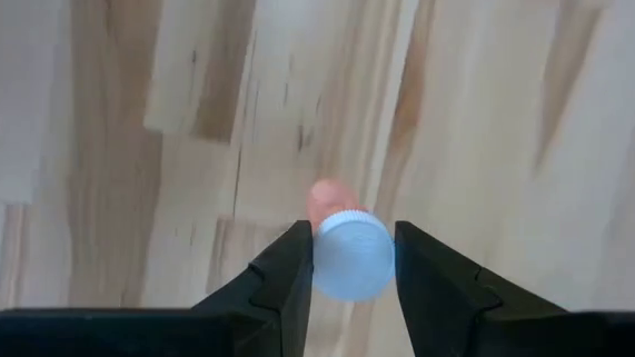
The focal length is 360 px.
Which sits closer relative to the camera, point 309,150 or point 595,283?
point 309,150

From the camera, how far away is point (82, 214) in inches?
7.64

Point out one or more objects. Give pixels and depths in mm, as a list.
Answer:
- white-capped bottle (351, 255): 126 mm

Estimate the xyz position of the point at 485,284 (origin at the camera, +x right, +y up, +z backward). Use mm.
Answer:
(32, -20, -67)

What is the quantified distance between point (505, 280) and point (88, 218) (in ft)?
0.67

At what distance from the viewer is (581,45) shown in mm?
230

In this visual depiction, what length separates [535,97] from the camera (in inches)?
9.04

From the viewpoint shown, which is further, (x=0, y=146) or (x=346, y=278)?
(x=0, y=146)

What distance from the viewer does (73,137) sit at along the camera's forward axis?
0.614 ft

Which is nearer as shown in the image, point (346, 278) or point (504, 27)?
point (346, 278)

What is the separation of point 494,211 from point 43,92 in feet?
0.88

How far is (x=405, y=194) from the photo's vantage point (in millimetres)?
224

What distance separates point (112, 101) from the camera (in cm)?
18.7

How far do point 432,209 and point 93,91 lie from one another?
203mm

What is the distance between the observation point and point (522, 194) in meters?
0.24

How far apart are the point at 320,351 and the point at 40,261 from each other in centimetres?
16.9

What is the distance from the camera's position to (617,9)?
9.08 inches

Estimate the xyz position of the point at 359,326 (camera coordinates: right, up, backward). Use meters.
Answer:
(0.028, -0.096, -0.234)
